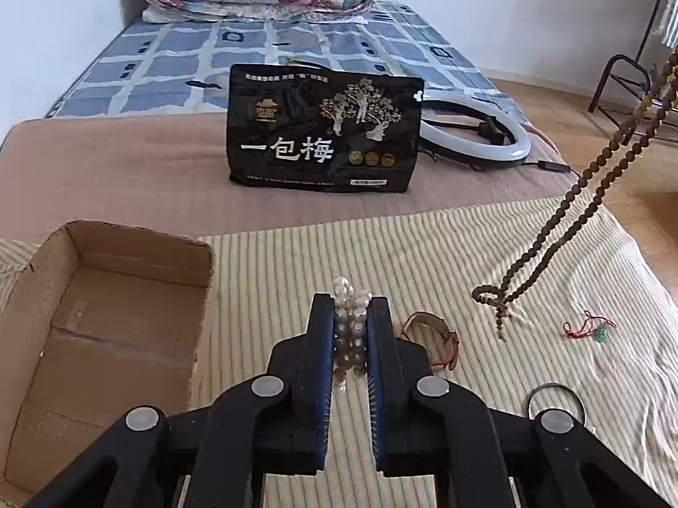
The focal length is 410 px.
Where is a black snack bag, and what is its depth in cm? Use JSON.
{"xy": [303, 127], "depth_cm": 47.7}
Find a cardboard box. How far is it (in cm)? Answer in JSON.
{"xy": [99, 331], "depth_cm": 30.3}
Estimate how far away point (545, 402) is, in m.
0.321
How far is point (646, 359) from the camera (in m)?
0.365
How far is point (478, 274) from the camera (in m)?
0.435
